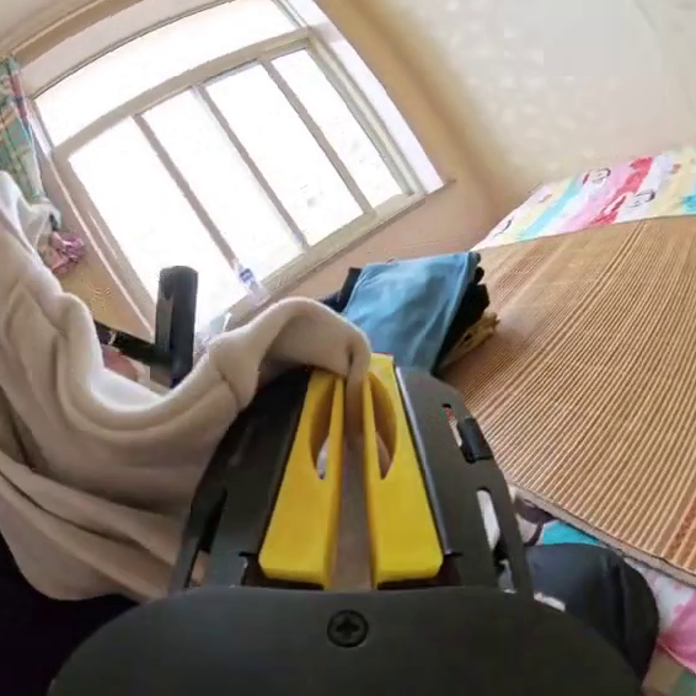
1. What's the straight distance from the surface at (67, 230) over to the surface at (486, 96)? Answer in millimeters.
roughly 2500 mm
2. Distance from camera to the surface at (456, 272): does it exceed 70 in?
No
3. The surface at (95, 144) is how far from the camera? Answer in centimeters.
About 160.3 cm from the camera.
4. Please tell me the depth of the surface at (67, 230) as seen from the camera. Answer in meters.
About 1.393 m.
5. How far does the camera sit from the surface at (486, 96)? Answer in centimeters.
Maybe 168.7 cm.
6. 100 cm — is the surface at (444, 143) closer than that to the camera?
No
